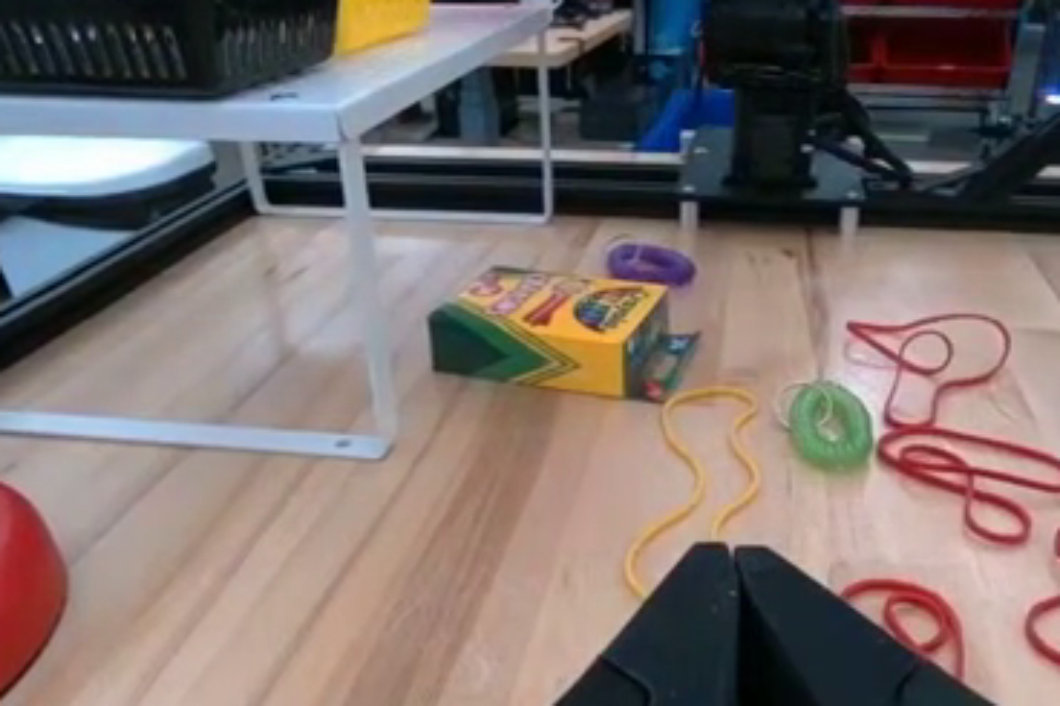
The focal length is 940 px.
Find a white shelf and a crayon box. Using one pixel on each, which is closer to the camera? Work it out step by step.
White shelf: pixel (243, 119), depth ≈ 30.8 cm
Crayon box: pixel (557, 332), depth ≈ 41.6 cm
Comparison: 30.8 < 41.6
Answer: white shelf
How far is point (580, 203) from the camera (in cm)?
65.3
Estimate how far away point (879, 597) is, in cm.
30.1
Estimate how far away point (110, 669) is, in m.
0.27
